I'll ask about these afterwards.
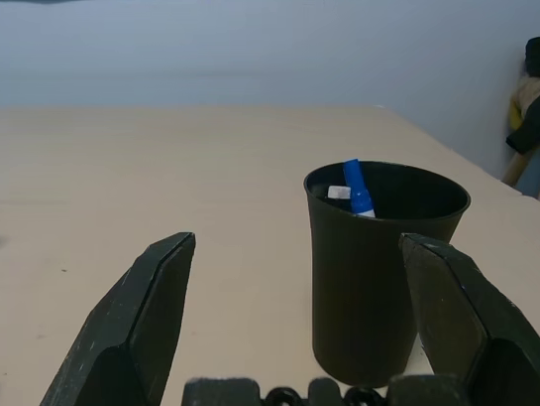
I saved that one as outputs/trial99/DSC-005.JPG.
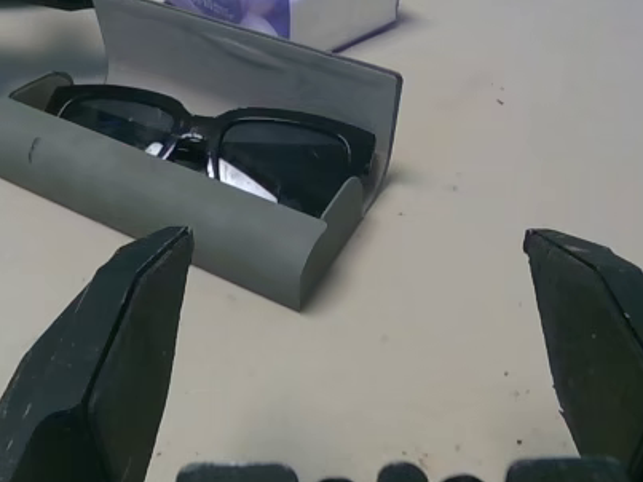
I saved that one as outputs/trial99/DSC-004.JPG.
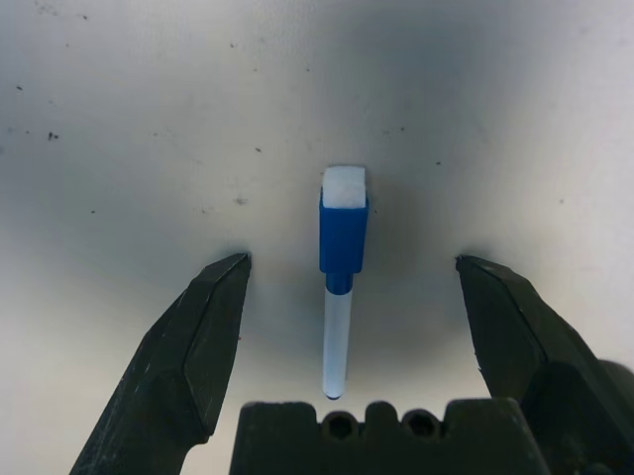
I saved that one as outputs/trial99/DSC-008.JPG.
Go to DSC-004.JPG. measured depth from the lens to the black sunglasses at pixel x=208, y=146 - 9.6 inches
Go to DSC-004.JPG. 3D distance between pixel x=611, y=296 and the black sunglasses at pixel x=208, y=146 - 7.0 inches
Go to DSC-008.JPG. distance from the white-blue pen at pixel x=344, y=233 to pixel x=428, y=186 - 1.1 inches
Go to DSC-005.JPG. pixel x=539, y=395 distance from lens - 2.7 inches
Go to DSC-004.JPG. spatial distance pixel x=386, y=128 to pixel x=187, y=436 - 5.5 inches
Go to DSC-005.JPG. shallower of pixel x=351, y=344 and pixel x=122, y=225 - pixel x=351, y=344
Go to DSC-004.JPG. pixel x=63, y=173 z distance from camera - 9.2 inches
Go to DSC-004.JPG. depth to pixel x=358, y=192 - 9.6 inches
